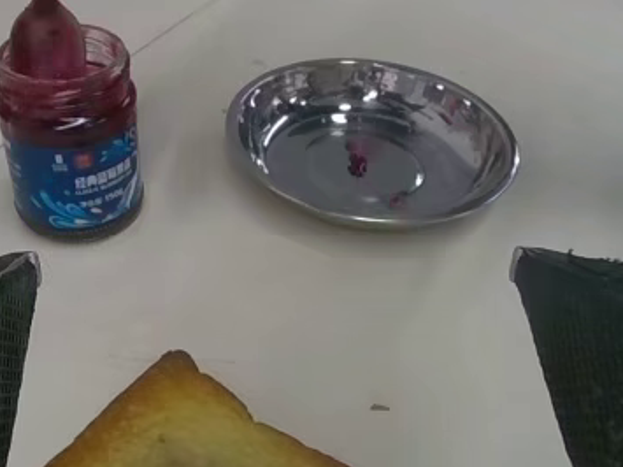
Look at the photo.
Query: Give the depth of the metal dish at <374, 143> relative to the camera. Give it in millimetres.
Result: The metal dish at <374, 143> sits about 372 mm away.
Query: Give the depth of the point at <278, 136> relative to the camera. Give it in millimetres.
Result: The point at <278, 136> sits about 368 mm away.
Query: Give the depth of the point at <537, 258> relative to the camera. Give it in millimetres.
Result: The point at <537, 258> sits about 102 mm away.
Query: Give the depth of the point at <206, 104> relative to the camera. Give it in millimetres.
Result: The point at <206, 104> sits about 396 mm away.
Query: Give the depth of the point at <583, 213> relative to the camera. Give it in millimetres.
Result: The point at <583, 213> sits about 350 mm away.
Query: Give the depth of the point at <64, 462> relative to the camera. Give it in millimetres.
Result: The point at <64, 462> sits about 203 mm away.
